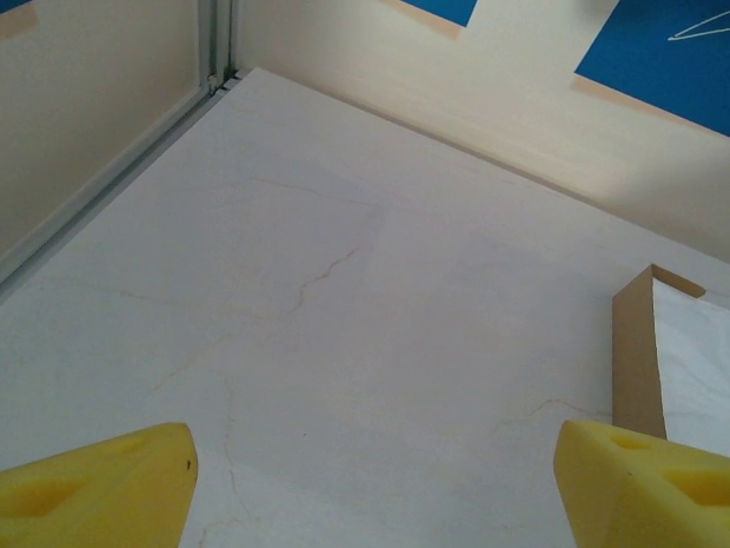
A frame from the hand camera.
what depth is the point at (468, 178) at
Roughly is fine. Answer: Roughly 21 in from the viewpoint.
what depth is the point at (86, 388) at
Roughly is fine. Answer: Roughly 12 in from the viewpoint.
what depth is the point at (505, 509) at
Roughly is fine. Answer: Roughly 12 in from the viewpoint.
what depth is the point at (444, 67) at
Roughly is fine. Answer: Roughly 20 in from the viewpoint.
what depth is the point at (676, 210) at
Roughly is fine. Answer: Roughly 22 in from the viewpoint.
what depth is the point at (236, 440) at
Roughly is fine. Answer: Roughly 12 in from the viewpoint.
